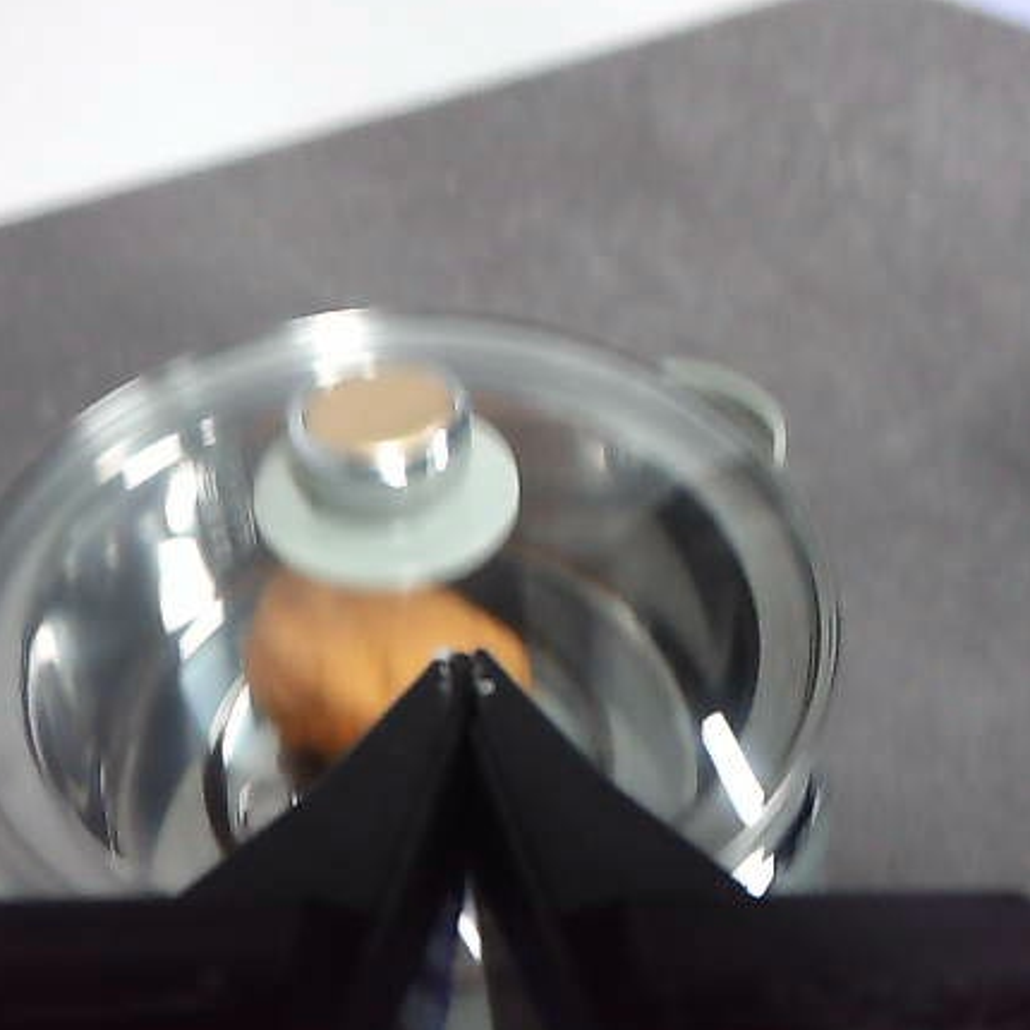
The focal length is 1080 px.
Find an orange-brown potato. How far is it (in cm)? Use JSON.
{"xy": [362, 655], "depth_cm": 33.2}
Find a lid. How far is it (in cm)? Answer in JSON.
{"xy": [386, 588], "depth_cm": 27.1}
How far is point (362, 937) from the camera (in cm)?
7.2
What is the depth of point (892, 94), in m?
0.844
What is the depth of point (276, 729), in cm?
34.9
